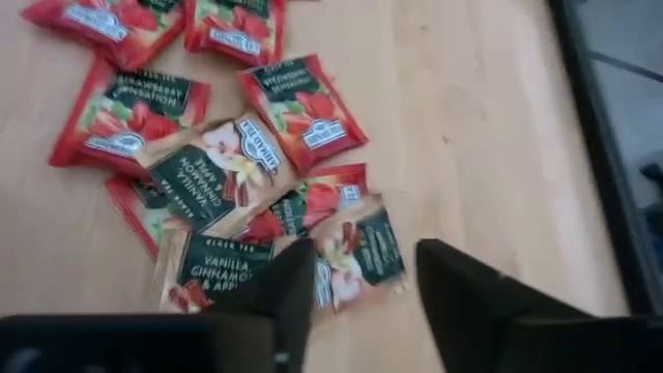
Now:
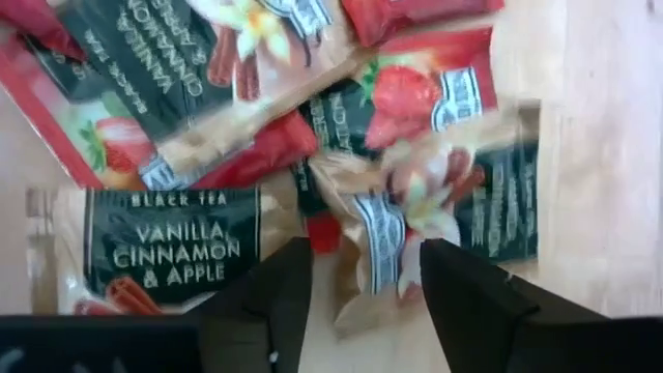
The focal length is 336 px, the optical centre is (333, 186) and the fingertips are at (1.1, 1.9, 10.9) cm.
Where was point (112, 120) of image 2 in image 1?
[171, 218]
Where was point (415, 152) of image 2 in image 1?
[326, 227]
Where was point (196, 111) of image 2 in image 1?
[218, 214]
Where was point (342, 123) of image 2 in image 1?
[289, 214]
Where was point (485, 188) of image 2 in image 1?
[365, 240]
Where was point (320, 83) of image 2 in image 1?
[279, 194]
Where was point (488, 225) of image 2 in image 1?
[373, 259]
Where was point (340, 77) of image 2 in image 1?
[288, 190]
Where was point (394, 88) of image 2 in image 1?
[316, 195]
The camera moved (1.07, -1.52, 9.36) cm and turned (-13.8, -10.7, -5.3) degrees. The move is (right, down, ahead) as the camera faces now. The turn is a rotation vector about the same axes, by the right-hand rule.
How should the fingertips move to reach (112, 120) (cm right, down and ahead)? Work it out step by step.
Match in image 1: (171, 218)
Lens distortion: small
Without the rotation = (171, 218) rotated by (13.8, 10.7, 5.3) degrees = (243, 126)
Disparity in x = 243 - 112 = 131 px
Pixels from centre = 243 - 333 = -90 px
Depth = (focal length × move right - pixels from centre × move ahead) / disparity = (336 × 1.07 - (-90) × 9.36) / 131 = (359.52 - (-842.4)) / 131 = 1201.92 / 131 = 9.2 cm
Right of the camera = (x - centre x) × depth / focal length = (112 - 333) × 9.2 / 336 = -6.1 cm
Down from the camera = (y - centre y) × depth / focal length = (120 - 186) × 9.2 / 336 = -1.8 cm
From the fingertips = (right, down, depth) - fingertips = (-6.1, -1.8, 9.2) - (1.1, 1.9, 10.9) = (-7.2, -3.7, -1.7) cm
Between the fingers? no
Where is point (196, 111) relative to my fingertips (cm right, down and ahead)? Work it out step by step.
Match in image 1: (218, 214)
Lens distortion: small
Without the rotation = (218, 214) rotated by (13.8, 10.7, 5.3) degrees = (286, 125)
Disparity in x = 286 - 196 = 90 px
Pixels from centre = 286 - 333 = -47 px
Depth = (focal length × move right - pixels from centre × move ahead) / disparity = (336 × 1.07 - (-47) × 9.36) / 90 = (359.52 - (-439.92)) / 90 = 799.44 / 90 = 8.9 cm
Right of the camera = (x - centre x) × depth / focal length = (196 - 333) × 8.9 / 336 = -3.6 cm
Down from the camera = (y - centre y) × depth / focal length = (111 - 186) × 8.9 / 336 = -2.0 cm
From the fingertips = (right, down, depth) - fingertips = (-3.6, -2.0, 8.9) - (1.1, 1.9, 10.9) = (-4.7, -3.9, -2.0) cm
Between the fingers? no
